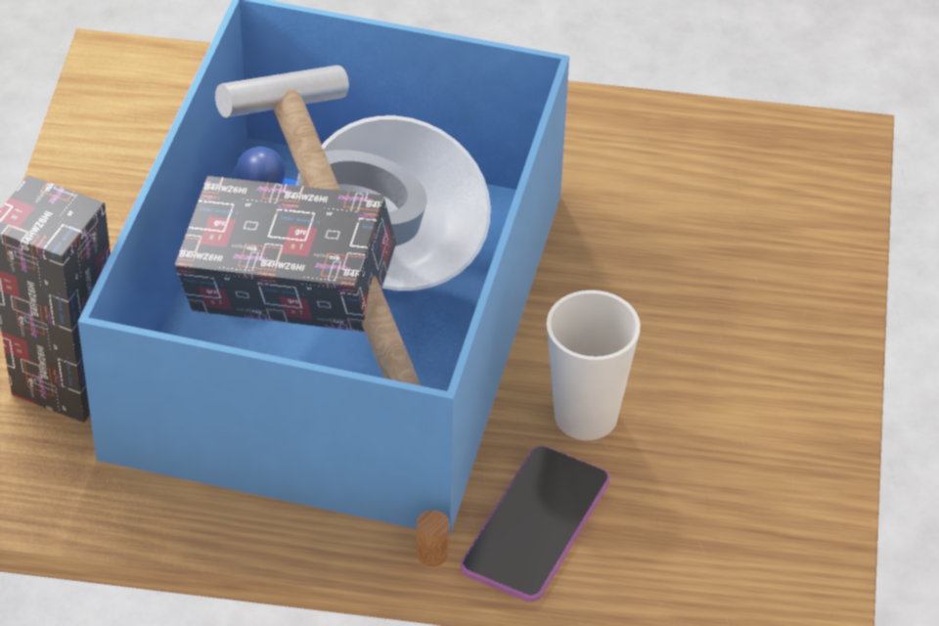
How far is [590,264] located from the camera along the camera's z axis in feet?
7.71

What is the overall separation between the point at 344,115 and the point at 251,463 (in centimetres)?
39.6

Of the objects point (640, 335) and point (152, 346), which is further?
point (640, 335)

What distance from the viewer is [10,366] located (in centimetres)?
220.4

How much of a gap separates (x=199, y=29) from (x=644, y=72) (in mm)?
664

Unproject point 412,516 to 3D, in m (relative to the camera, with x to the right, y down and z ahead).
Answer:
(-0.046, 0.164, 2.138)

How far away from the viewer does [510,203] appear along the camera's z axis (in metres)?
2.39

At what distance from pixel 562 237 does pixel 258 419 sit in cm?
40.1

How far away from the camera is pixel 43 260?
6.825 ft

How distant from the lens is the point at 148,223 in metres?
2.18

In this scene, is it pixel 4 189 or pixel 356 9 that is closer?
pixel 4 189

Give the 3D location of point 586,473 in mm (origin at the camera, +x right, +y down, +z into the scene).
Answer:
(96, 132, 2179)

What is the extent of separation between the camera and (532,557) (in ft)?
6.96

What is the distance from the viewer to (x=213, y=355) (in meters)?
2.05

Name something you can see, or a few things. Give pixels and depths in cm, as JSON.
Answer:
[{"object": "phone", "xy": [535, 523], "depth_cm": 214.3}, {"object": "hammer", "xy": [318, 175], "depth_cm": 213.0}]

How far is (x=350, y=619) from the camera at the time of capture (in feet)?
10.65

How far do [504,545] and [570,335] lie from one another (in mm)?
189

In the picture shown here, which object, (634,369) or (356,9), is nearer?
(634,369)
